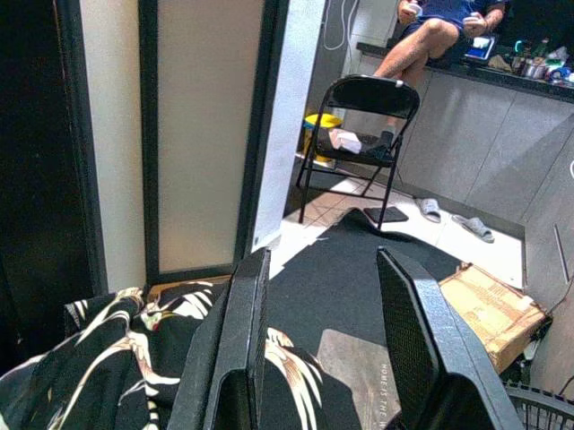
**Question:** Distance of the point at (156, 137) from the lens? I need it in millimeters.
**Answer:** About 947 mm.

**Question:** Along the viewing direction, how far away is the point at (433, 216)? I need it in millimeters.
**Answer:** About 1929 mm.

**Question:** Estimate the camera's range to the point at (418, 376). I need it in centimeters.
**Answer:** About 7.6 cm.

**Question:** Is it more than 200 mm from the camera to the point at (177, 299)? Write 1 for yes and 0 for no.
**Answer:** 1

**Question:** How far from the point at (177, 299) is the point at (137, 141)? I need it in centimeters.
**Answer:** About 65.7 cm.

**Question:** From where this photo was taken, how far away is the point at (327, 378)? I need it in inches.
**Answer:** About 12.3 in.

